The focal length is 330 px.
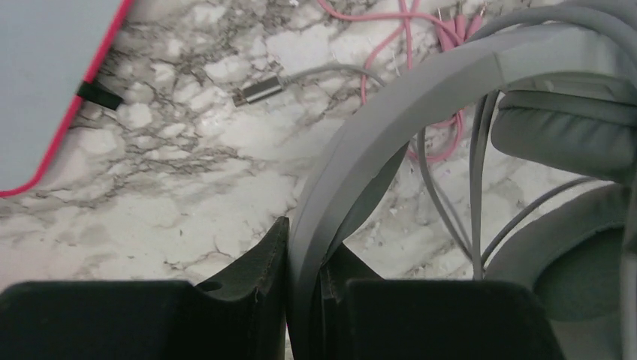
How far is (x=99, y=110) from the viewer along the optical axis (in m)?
0.288

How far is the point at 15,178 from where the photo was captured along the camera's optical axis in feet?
0.859

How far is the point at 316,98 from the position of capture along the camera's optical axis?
1.013 feet

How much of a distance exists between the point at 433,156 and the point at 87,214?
13.60 inches

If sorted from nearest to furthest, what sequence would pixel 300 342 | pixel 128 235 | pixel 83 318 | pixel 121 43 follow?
pixel 83 318, pixel 300 342, pixel 121 43, pixel 128 235

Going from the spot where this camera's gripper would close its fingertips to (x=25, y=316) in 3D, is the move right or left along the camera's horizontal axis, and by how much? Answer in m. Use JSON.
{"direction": "left", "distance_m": 0.022}

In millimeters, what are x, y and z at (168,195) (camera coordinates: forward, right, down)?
(313, -148, 11)

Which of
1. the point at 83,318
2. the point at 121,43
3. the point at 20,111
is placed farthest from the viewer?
the point at 121,43

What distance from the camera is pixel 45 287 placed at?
34mm

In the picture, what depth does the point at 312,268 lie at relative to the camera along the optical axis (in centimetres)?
9.3

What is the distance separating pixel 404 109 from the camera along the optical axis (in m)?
0.083

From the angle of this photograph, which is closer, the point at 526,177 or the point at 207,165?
the point at 207,165

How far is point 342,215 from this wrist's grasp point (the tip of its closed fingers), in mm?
62

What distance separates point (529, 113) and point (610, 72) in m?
0.027

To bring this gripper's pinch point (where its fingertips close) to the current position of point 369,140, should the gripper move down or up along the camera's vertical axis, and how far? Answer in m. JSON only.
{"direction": "up", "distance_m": 0.030}

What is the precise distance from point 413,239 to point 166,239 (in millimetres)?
257

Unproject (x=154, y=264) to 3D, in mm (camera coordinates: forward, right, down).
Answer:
(326, -169, 81)

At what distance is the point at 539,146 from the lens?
11.0 centimetres

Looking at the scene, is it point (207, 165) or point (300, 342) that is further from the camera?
point (207, 165)

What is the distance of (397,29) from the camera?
0.302 meters

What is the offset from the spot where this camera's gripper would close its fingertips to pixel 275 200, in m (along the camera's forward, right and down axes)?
(0.177, -0.039, -0.002)

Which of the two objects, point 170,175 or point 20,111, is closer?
point 20,111

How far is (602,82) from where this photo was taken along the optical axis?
0.291ft

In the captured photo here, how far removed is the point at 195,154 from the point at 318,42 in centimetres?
15.5

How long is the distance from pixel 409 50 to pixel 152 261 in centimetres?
32.6

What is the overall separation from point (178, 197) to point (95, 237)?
0.296 feet

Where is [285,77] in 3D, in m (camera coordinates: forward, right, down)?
(0.301, -0.033, -0.099)
